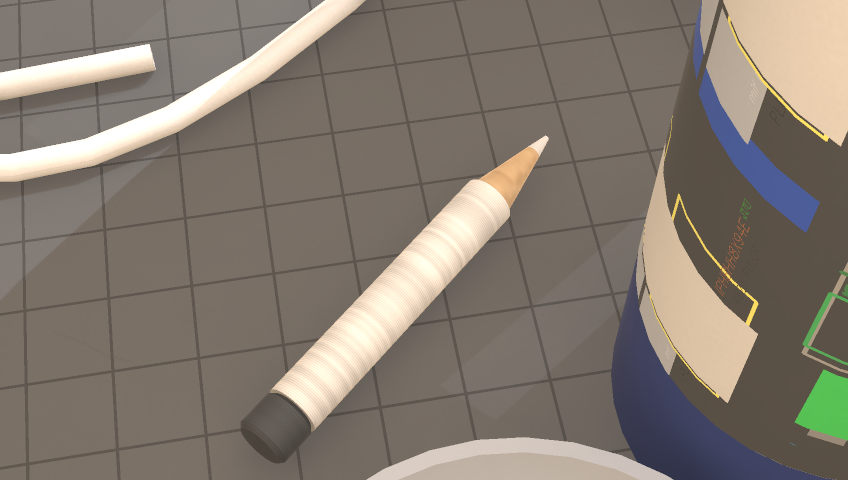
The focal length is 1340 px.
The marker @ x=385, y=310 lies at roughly 27.8 cm from the camera.
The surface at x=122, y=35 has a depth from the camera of 33.4 cm.
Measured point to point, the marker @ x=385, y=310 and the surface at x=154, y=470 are 5.7 cm apart.
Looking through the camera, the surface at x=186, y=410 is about 27.9 cm away.
